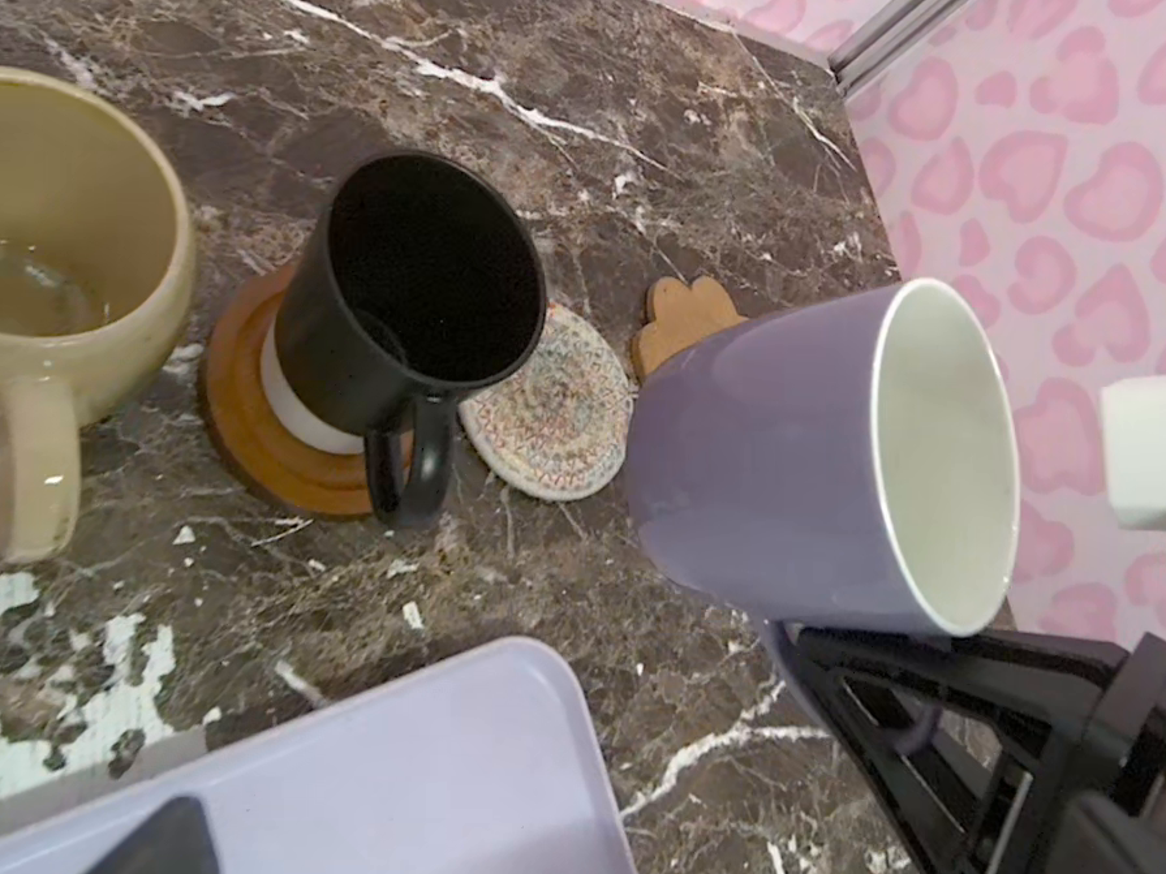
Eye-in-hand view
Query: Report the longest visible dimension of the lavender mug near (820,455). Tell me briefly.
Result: Somewhere around 0.118 m.
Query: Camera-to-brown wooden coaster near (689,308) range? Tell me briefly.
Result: I'd estimate 0.548 m.
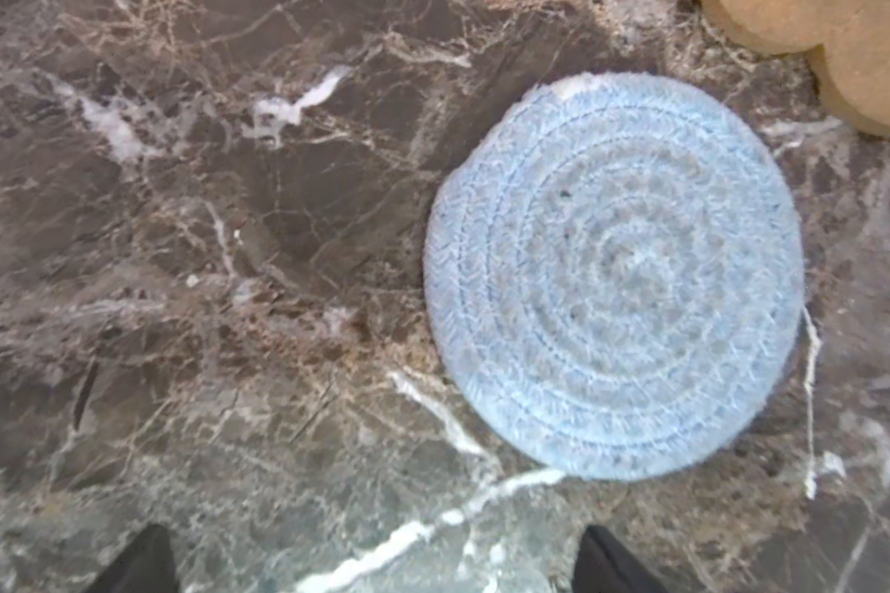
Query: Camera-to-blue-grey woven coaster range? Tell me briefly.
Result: I'd estimate 0.149 m.
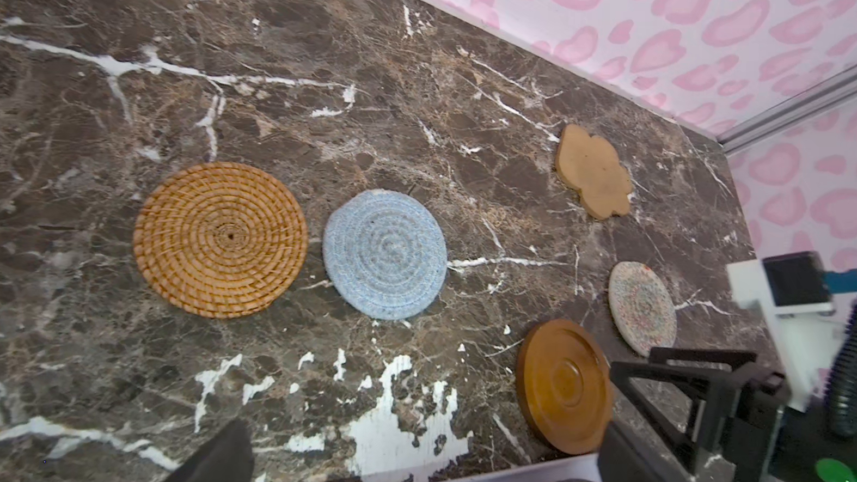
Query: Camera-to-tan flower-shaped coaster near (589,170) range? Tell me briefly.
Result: I'd estimate 0.457 m.
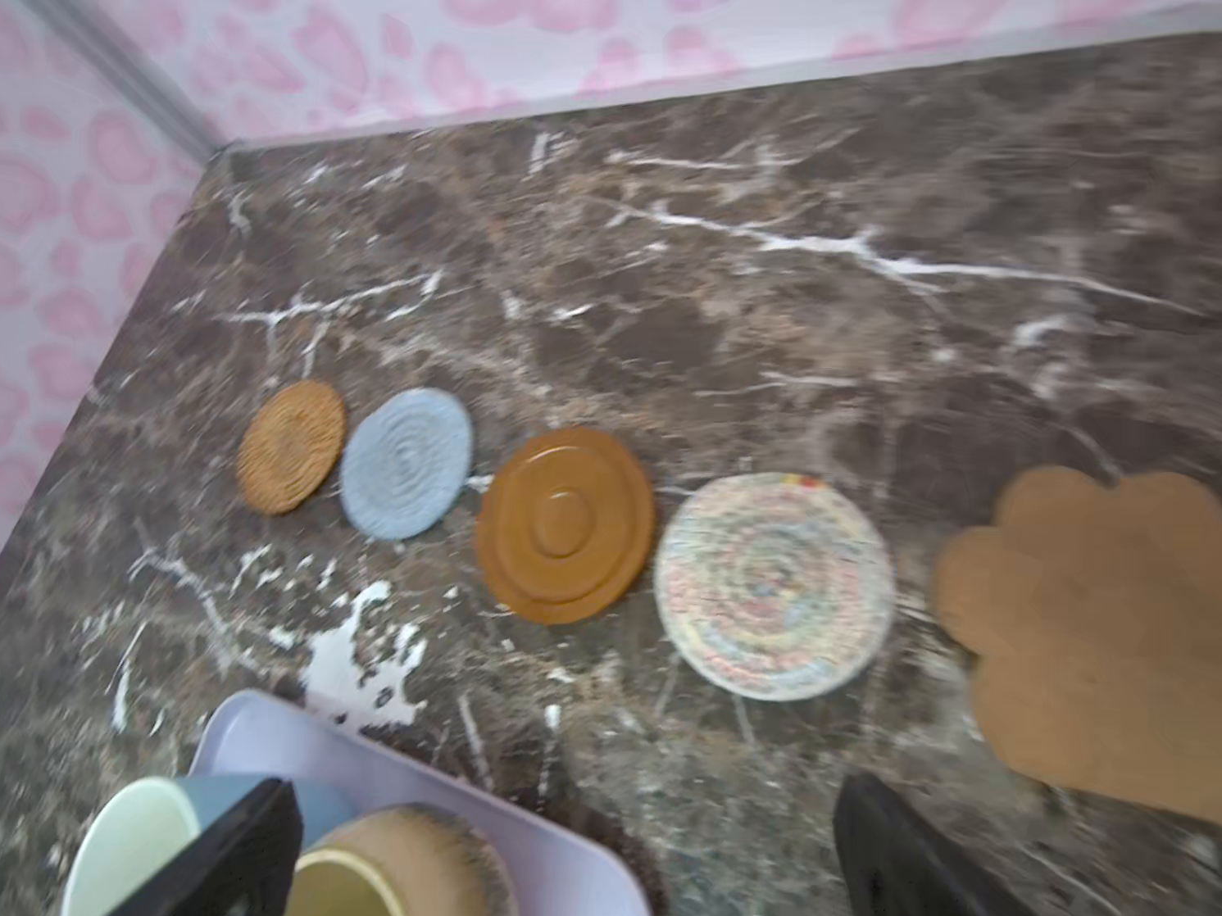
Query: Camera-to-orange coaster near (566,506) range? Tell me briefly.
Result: I'd estimate 0.321 m.
